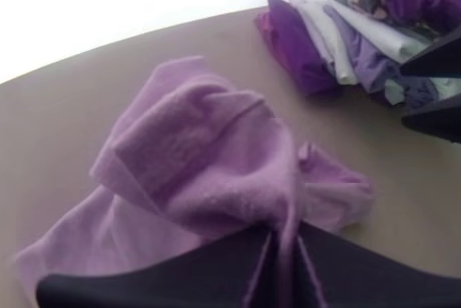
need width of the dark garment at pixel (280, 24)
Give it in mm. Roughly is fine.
56 millimetres.
